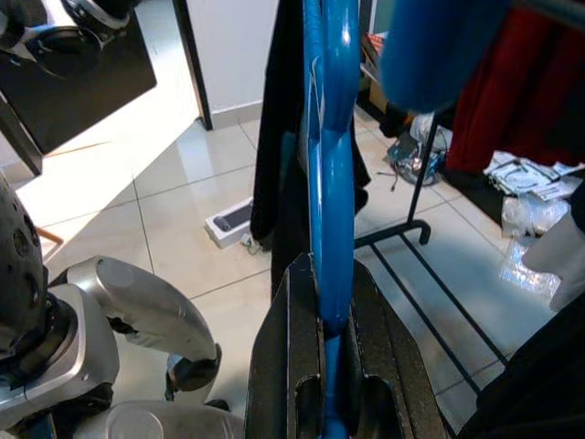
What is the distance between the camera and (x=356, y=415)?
6.6cm

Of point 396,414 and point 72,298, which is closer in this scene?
point 396,414

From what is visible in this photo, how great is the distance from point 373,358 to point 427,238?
1.110 metres

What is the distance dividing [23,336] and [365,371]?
0.329 metres

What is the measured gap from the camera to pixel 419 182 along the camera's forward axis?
3.128 feet

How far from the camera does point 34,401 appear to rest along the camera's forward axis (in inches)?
13.09

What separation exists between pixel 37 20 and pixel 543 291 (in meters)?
1.209

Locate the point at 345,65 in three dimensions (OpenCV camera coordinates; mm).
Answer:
(9, -26, 66)

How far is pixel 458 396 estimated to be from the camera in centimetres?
83.3

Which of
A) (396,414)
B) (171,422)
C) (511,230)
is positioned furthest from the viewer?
(511,230)

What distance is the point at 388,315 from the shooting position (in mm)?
77

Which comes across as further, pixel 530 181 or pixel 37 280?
pixel 530 181

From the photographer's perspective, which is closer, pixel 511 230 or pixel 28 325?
pixel 28 325

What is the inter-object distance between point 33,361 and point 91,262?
173mm

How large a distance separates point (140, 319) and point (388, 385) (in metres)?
0.531

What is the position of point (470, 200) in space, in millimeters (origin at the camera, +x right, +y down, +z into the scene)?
(616, -35, 1279)

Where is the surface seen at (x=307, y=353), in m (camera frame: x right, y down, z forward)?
(0.003, 0.025, 0.064)

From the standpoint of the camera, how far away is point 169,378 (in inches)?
28.23

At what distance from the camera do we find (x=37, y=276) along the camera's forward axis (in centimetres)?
30.1

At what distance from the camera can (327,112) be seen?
0.223 feet

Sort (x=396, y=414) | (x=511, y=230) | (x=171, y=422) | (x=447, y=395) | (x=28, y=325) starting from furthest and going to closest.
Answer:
(x=511, y=230) > (x=447, y=395) > (x=171, y=422) > (x=28, y=325) > (x=396, y=414)

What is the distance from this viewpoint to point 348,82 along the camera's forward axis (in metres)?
0.067
